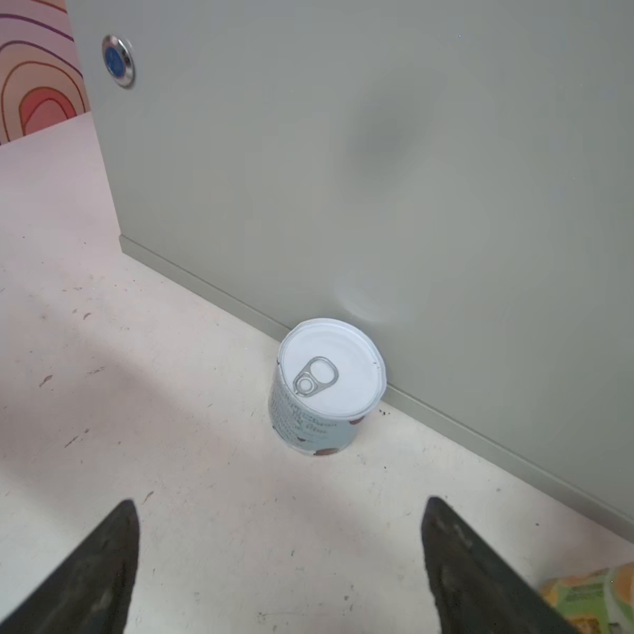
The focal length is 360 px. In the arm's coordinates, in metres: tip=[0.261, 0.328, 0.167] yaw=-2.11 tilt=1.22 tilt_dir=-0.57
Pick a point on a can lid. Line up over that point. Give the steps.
Can lid: at (328, 355)
Where the gripper would land: (246, 600)
Gap right in the image ≈ 0.049 m
Gap up in the image ≈ 0.121 m
Image right, in the arm's axes = (cos(yaw), sin(yaw)) = (cos(-2.11), sin(-2.11)) = (-0.513, -0.858)
Image up, in the arm's axes = (-sin(yaw), cos(yaw)) = (0.858, -0.513)
Move = gap right × image right + gap up × image up = 0.049 × (-0.513, -0.858) + 0.121 × (0.858, -0.513) = (0.079, -0.104) m
Target = tip + move = (0.261, 0.328) + (0.079, -0.104) = (0.340, 0.224) m
Length of the move = √(0.079² + (-0.104)²) = 0.131 m
Lined up to begin with (within 0.02 m)? 0.131 ≥ 0.02, so no
